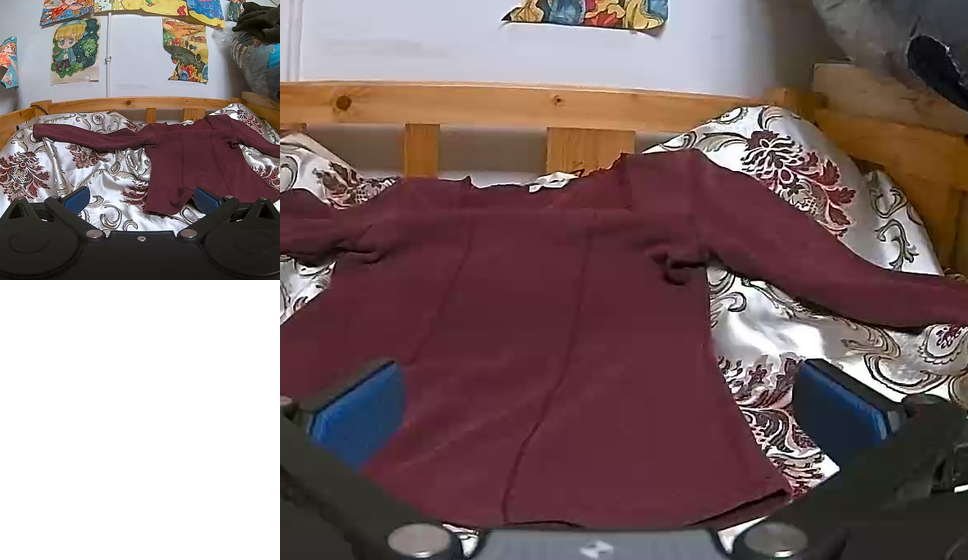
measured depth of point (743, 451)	36 centimeters
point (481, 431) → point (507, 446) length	2 centimeters
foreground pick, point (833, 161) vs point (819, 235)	Point (819, 235)
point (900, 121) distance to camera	68 centimeters
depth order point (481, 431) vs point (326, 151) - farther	Point (326, 151)
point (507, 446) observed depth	37 centimeters
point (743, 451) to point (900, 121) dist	51 centimeters
